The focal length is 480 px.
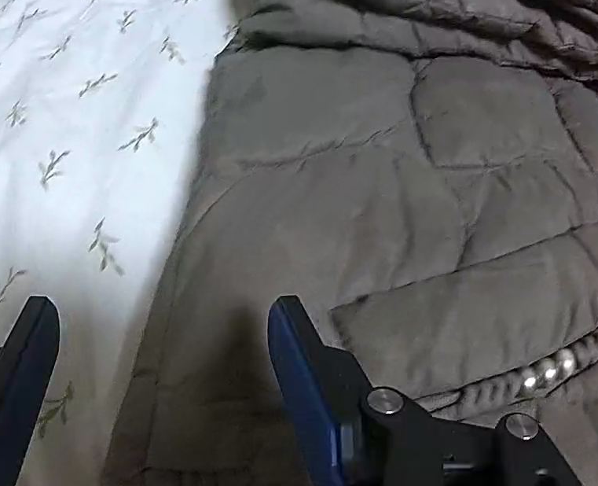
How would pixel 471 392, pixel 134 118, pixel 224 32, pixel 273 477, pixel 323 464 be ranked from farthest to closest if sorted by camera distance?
pixel 224 32, pixel 134 118, pixel 471 392, pixel 273 477, pixel 323 464

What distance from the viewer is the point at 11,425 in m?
0.08

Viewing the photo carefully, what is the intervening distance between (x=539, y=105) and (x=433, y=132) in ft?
0.26

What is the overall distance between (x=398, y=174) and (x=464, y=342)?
0.07 meters

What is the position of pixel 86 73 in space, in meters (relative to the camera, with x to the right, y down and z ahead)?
(-0.125, -0.102, 0.257)

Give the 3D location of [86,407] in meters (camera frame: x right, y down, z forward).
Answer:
(-0.075, 0.064, 0.161)

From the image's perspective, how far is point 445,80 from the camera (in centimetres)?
23.8

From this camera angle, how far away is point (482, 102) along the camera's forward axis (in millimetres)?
229

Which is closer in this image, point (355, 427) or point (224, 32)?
point (355, 427)

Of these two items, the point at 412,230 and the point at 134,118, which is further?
the point at 134,118

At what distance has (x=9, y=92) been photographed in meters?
0.24

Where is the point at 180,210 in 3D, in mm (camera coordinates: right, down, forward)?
(-54, -15, 215)

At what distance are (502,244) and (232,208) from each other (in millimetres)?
108

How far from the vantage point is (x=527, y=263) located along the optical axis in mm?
178

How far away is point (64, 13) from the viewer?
292 mm

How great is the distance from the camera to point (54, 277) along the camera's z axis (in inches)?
7.25

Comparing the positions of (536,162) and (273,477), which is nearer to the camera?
(273,477)

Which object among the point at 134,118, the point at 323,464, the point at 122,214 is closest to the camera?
the point at 323,464

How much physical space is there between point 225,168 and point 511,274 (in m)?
0.12

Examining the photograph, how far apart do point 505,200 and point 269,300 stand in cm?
11.0

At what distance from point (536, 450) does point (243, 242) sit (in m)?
0.12

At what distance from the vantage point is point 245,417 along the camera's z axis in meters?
0.14

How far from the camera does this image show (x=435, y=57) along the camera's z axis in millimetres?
252
